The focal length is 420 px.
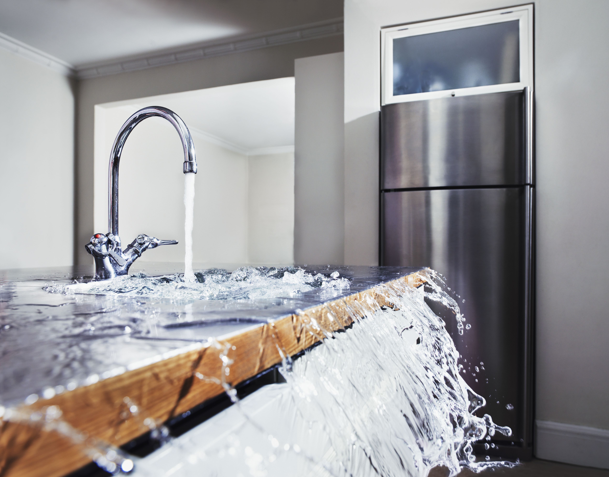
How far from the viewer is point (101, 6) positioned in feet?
10.7

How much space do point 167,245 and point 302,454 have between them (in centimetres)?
562

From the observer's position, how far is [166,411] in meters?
0.29

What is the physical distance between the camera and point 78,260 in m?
4.30

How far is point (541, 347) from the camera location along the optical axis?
2.00 metres

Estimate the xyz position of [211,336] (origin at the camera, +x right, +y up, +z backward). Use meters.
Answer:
(-0.08, -0.08, -0.34)

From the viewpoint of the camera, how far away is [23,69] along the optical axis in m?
3.90

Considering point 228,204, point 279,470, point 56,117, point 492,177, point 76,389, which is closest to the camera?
point 76,389

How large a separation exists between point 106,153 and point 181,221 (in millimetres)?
2720

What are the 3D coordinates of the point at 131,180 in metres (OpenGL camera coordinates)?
(-2.43, 0.81, -5.85)

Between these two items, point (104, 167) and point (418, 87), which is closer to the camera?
point (418, 87)

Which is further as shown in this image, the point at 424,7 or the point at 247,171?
the point at 247,171

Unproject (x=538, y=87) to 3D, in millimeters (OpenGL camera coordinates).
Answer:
(1130, 726, -2011)

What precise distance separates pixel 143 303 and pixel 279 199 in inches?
356

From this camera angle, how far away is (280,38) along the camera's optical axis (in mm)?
3577

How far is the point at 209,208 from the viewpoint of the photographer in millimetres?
8244

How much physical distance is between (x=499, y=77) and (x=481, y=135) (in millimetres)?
449

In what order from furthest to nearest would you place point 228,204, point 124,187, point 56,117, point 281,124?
point 228,204, point 281,124, point 124,187, point 56,117

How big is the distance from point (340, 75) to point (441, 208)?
1425 millimetres

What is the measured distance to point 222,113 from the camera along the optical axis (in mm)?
6462

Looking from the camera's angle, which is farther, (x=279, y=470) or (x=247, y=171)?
(x=247, y=171)

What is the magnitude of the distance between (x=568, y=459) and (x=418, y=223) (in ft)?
4.27

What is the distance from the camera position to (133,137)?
5883 millimetres
